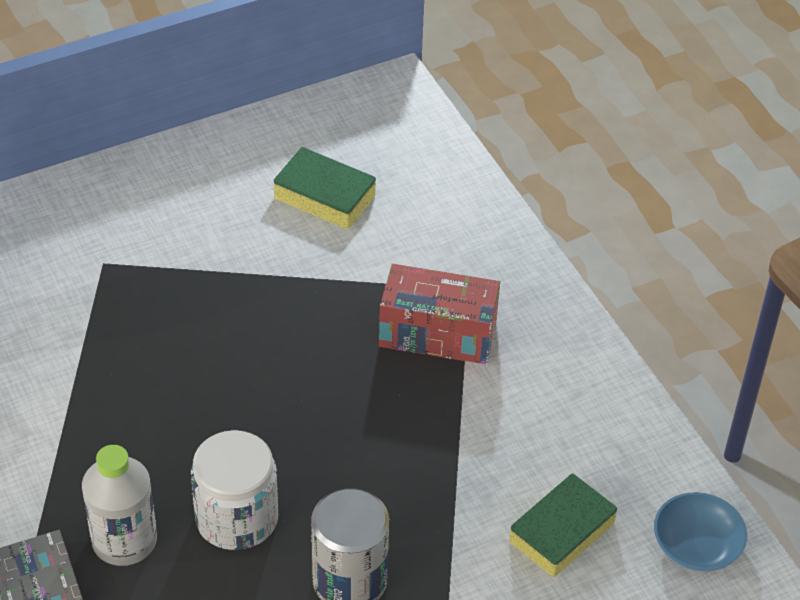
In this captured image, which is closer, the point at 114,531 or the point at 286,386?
the point at 114,531

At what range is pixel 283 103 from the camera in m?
2.310

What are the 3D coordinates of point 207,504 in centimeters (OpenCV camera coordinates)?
(-18.8, 20.0, 182.1)

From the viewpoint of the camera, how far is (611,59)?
362.1 centimetres

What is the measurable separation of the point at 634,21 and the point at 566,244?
2.073 ft

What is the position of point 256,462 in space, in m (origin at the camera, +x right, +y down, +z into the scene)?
(-0.140, 0.159, 1.825)

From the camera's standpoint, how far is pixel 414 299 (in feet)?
6.590

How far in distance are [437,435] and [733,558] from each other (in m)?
0.336

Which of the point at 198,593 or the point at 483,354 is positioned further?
the point at 483,354

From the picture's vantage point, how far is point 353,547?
1749 mm

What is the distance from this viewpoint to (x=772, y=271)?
2.650 metres

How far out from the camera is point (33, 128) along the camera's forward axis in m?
2.173

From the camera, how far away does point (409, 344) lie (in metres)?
2.041

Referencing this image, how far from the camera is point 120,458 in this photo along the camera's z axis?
1.777 m

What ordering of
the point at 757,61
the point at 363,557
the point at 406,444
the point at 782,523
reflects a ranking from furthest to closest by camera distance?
the point at 757,61
the point at 782,523
the point at 406,444
the point at 363,557

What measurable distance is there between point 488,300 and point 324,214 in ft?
0.864

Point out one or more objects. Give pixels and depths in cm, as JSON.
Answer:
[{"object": "box", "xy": [438, 313], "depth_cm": 199.6}, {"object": "bottle", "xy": [119, 507], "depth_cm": 178.8}]

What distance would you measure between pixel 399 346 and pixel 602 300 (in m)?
1.214
